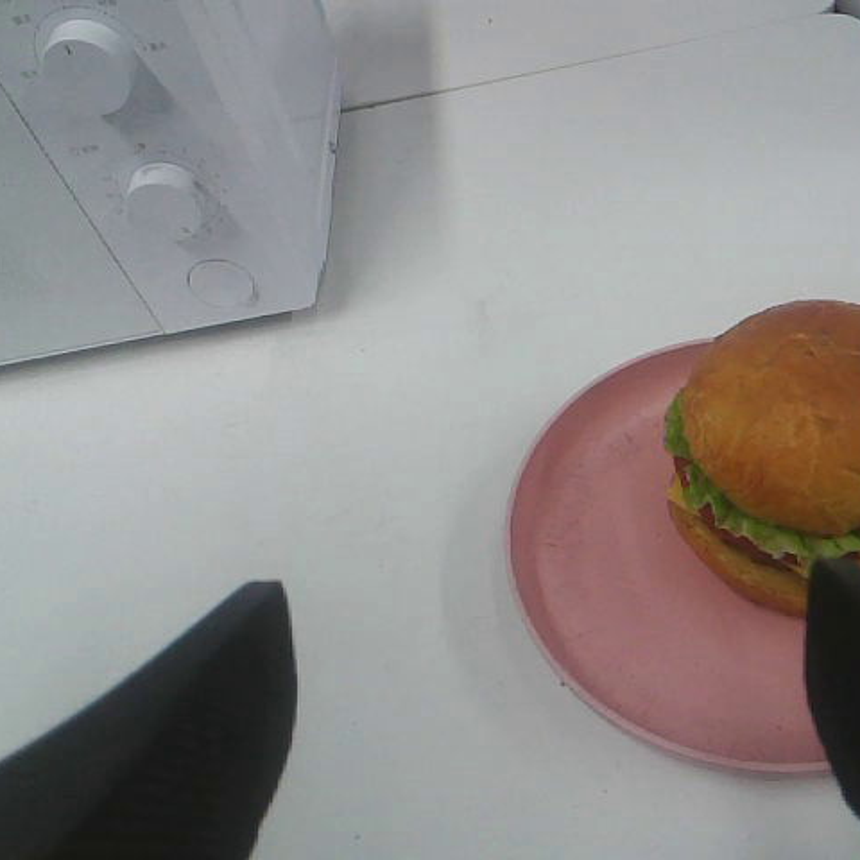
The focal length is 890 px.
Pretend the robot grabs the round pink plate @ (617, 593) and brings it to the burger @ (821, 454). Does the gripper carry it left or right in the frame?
right

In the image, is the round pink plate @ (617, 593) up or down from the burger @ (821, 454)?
down

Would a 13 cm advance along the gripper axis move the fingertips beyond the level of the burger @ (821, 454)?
Nope

